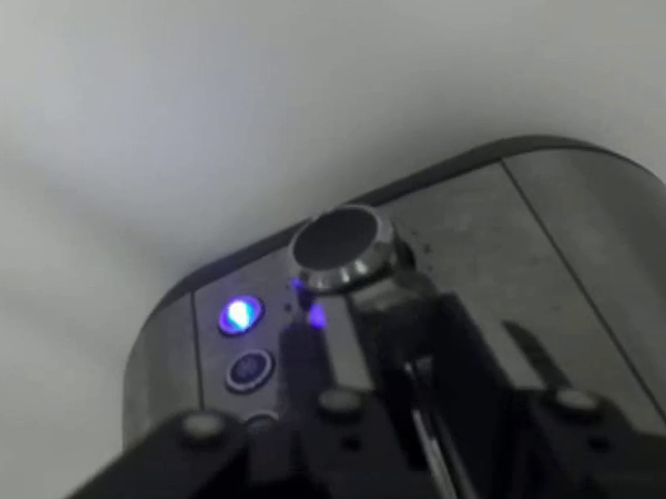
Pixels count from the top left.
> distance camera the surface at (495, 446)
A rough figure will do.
15 cm
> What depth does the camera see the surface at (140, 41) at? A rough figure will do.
21 cm
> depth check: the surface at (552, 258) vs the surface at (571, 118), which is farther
The surface at (571, 118)
